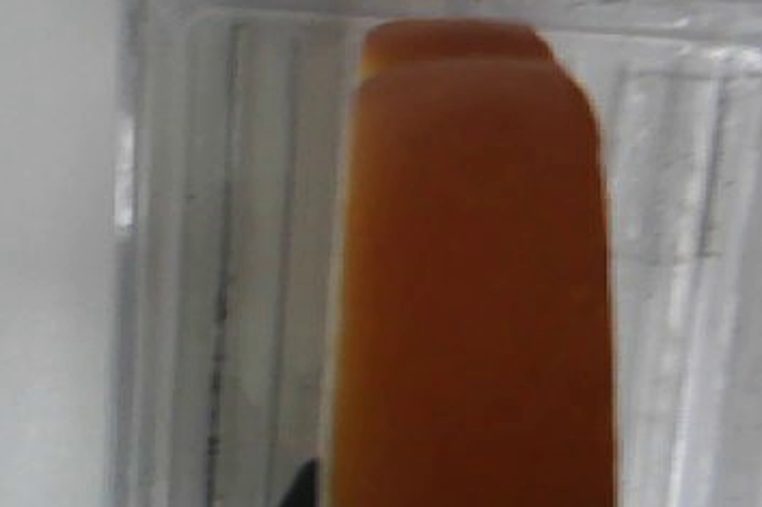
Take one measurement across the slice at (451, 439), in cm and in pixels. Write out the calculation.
Physical size ≈ 1.8 cm
Edge pixels: (333, 439), (611, 439)
Size in the image = 611 − 333 = 278 px
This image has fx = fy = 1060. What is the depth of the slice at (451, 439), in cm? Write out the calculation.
Depth = focal length × physical size / size in the image = 1060 × 1.8 / 278 = 6.9 cm
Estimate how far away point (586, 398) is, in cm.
6.9
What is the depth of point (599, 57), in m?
0.216
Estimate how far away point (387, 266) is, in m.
0.070
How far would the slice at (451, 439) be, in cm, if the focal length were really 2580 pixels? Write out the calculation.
Depth = focal length × physical size / size in the image = 2580 × 1.8 / 278 = 16.7 cm
